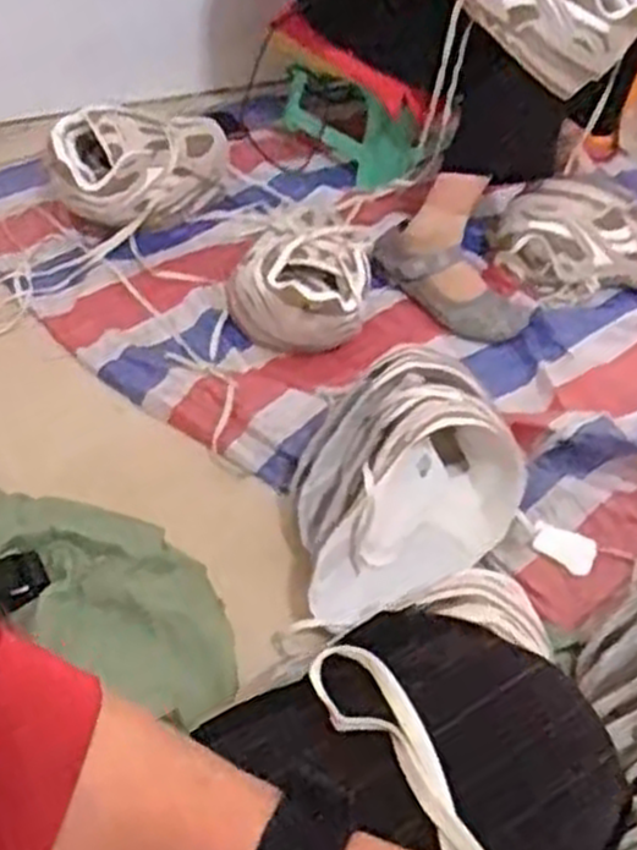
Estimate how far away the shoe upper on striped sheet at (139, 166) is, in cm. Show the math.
Endpoints: (46, 164), (230, 164)
Real size ~ 27.1 cm
Apparent size = 230 - 46 = 184 px
Focal length ~ 950 px
Depth = focal length * real size / apparent size = 950 * 27.1 / 184 = 139.9 cm
